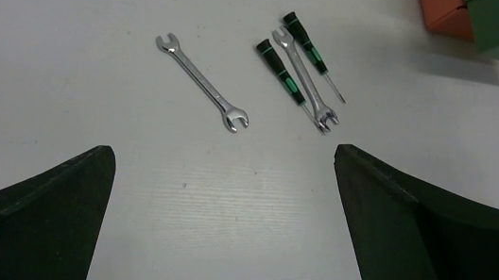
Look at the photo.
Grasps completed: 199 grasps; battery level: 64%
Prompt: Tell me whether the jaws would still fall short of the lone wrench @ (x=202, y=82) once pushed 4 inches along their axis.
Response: yes

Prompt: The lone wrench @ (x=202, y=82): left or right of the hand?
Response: left

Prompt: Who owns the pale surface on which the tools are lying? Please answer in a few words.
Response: The photo cannot tell this.

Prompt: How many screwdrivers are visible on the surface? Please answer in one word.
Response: Two

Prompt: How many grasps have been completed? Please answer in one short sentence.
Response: A total of 199 grasps have been completed.

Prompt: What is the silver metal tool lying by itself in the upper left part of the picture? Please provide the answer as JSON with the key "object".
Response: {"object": "wrench"}

